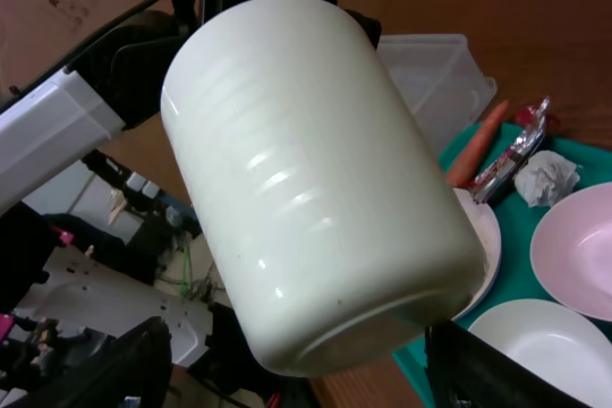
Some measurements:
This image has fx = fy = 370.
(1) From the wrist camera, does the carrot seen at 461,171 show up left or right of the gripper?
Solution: right
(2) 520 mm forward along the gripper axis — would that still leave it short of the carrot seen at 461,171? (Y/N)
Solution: N
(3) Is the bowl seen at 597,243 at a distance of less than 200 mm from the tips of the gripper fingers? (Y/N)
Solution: N
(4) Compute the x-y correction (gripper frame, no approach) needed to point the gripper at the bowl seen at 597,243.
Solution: right by 268 mm, then down by 98 mm
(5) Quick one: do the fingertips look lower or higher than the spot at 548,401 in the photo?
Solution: higher
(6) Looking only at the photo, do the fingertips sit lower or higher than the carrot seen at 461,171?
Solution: lower
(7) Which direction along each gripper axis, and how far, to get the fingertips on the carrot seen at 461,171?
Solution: right by 206 mm, then down by 88 mm, then forward by 371 mm
